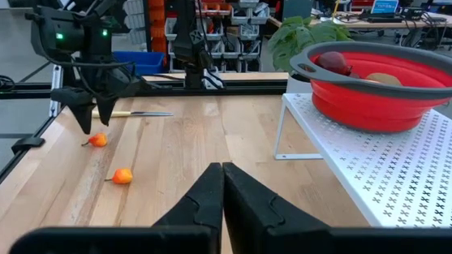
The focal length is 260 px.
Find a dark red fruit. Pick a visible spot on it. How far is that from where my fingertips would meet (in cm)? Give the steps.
Where the fingertips would meet: at (219, 172), depth: about 10.9 cm
Dark red fruit: at (331, 60), depth: about 38.3 cm
Ahead = object depth - fingertip depth = 38.3 - 10.9 = 27.4 cm
Right of the fingertips: about 19.2 cm
Down from the fingertips: about -11.8 cm
Distance = sqrt(ahead^2 + right^2 + down^2) = sqrt(27.4^2 + 19.2^2 + (-11.8)^2) = 35.5 cm
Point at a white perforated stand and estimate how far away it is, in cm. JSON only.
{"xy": [392, 170], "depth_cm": 28.8}
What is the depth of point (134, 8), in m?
2.53
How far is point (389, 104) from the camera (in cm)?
30.1
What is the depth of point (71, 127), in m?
0.62
